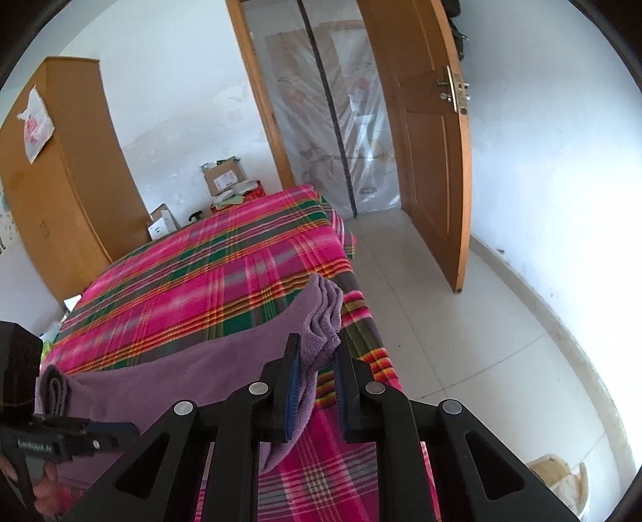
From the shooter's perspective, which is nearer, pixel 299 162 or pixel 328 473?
pixel 328 473

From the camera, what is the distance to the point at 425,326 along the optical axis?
1.011m

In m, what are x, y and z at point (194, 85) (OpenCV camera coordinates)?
(-0.736, -1.111, 0.993)

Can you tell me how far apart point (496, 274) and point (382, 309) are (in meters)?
0.682

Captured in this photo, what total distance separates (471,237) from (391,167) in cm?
86.7

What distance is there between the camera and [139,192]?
1.299 m

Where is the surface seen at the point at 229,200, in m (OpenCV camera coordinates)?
(-0.468, -0.381, 1.178)

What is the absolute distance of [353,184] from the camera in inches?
72.17

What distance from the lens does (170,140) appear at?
116.0 centimetres

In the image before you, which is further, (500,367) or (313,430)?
(500,367)

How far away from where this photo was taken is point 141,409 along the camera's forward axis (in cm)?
16.6

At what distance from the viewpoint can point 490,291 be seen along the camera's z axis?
1.025 m

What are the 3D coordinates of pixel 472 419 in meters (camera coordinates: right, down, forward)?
(0.047, 0.045, 0.056)

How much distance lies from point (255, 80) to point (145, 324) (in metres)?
1.395

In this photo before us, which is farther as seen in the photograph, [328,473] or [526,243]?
[526,243]

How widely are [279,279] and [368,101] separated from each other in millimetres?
1742

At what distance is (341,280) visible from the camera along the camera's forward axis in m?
0.279

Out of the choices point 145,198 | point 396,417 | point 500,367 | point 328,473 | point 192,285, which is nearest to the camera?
point 396,417

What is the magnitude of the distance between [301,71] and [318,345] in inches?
71.85

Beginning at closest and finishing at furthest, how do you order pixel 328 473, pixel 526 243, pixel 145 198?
pixel 328 473
pixel 526 243
pixel 145 198

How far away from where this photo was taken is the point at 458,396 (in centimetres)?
71.9

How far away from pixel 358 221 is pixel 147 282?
169.1cm

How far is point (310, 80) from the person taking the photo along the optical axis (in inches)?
51.64
